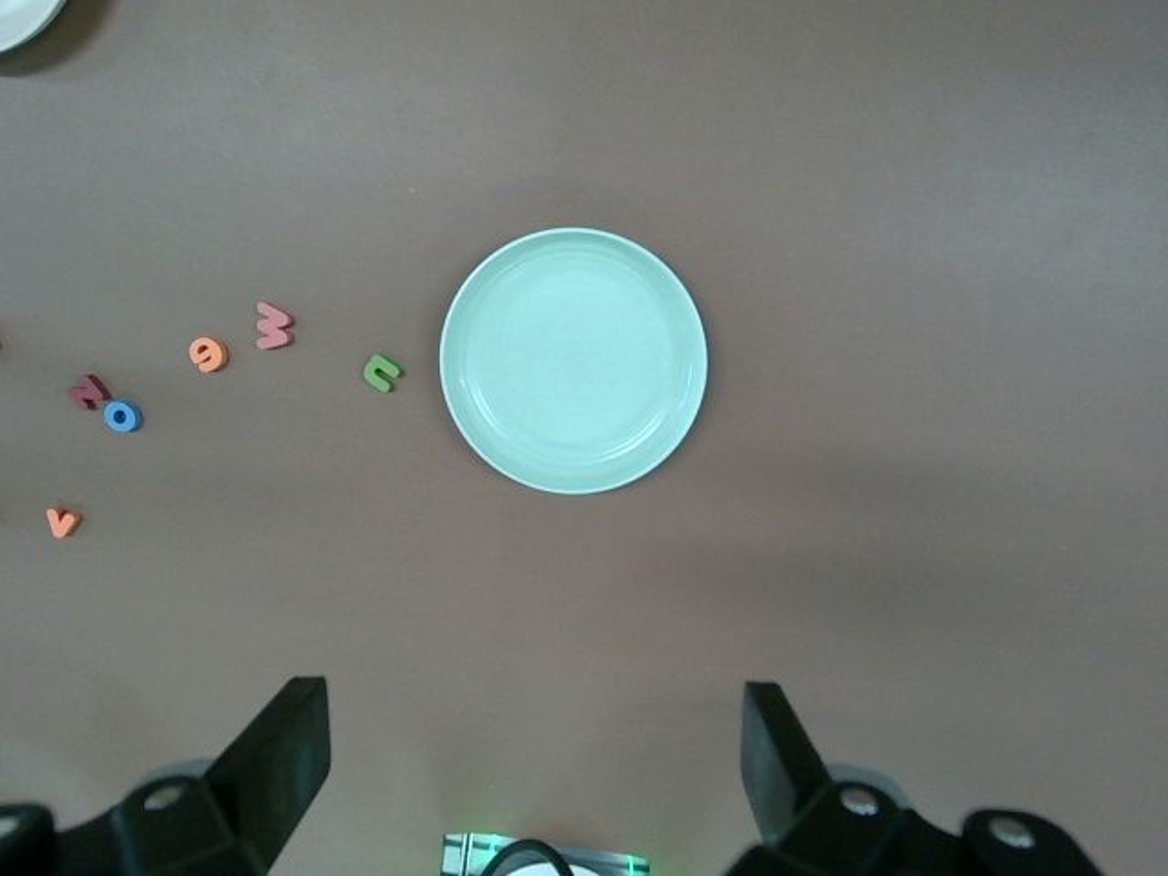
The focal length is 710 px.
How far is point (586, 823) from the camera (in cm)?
64.9
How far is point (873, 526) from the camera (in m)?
0.572
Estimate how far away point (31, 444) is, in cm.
57.9
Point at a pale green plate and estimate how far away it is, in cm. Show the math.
Pixel: (572, 360)
Edges: (440, 361), (707, 361)
Span in the image = 707 − 440 = 267 px
True span ≈ 19.8 cm
Depth = focal length × true span ÷ span in the image = 710 × 19.8 ÷ 267 = 52.7 cm
